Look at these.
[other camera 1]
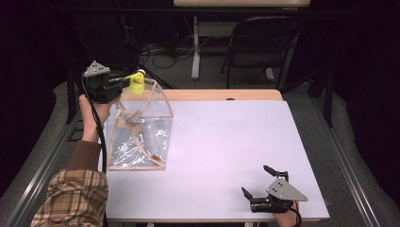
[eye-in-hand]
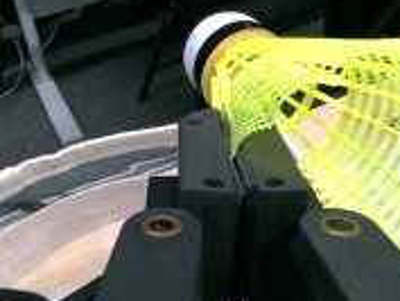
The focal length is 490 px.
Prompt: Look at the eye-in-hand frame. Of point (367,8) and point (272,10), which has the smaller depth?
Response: point (272,10)

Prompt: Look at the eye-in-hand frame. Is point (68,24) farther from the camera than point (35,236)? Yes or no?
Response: Yes

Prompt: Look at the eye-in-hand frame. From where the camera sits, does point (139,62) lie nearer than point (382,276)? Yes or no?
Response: No

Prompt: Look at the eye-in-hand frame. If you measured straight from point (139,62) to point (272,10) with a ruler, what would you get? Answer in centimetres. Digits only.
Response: 76.0

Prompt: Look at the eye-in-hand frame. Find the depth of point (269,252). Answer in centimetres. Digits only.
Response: 8.3

